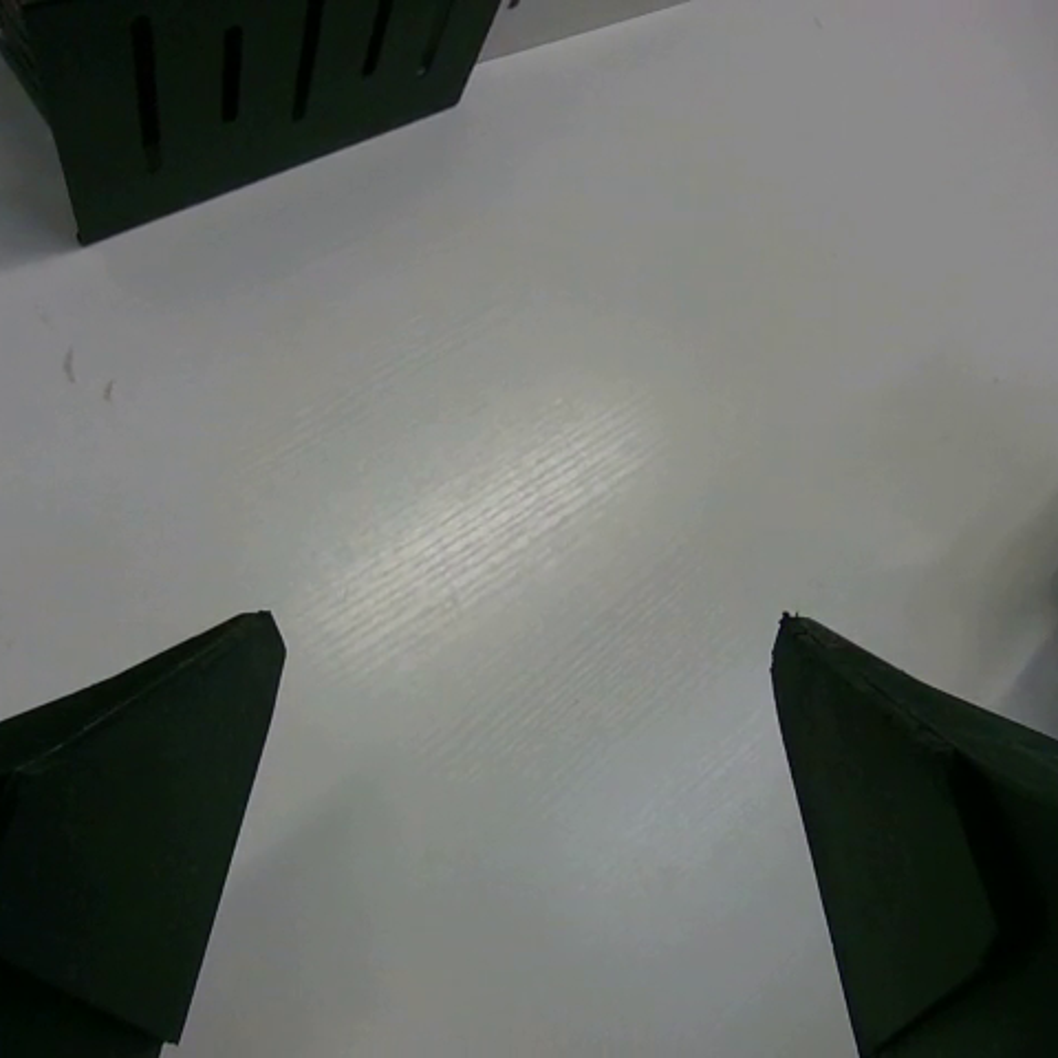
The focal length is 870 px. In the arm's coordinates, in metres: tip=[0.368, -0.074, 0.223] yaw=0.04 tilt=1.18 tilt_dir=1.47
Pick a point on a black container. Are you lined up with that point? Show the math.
Black container: pixel (175, 100)
Where the gripper would land if it went straight down: (368, 721)
Error right in the picture ≈ -0.087 m
Error up in the picture ≈ 0.203 m
Picture right, in the arm's axes = (cos(yaw), sin(yaw)) = (cos(0.04), sin(0.04)) = (0.999, 0.040)
Picture up, in the arm's axes = (-sin(yaw), cos(yaw)) = (-0.040, 0.999)
Move = error right * picture right + error up * picture up = -0.087 * (0.999, 0.040) + 0.203 * (-0.040, 0.999) = (-0.095, 0.199) m
New position = tip + move = (0.368, -0.074) + (-0.095, 0.199) = (0.273, 0.125) m
Distance to move = sqrt((-0.095)^2 + 0.199^2) = 0.221 m
Lined up (within 0.02 m)? 0.221 >= 0.02, so no
